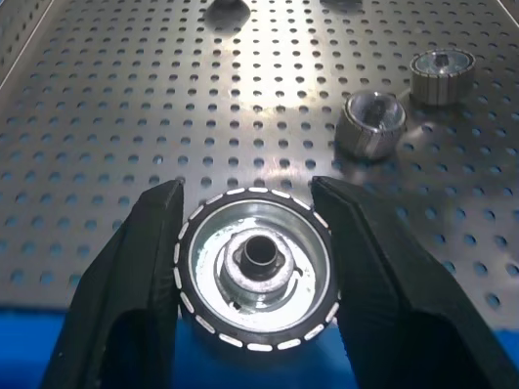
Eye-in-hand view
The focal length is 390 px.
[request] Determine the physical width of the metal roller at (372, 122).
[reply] about 3.5 centimetres
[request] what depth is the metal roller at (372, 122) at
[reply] about 23.2 centimetres
